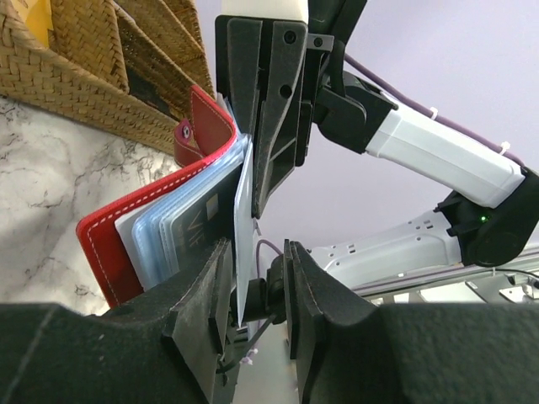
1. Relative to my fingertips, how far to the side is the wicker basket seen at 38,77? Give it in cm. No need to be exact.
left 14 centimeters
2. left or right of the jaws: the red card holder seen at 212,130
left
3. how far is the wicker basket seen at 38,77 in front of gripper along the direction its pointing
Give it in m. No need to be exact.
0.12 meters
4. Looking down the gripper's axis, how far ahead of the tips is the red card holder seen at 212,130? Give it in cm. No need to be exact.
8 centimeters
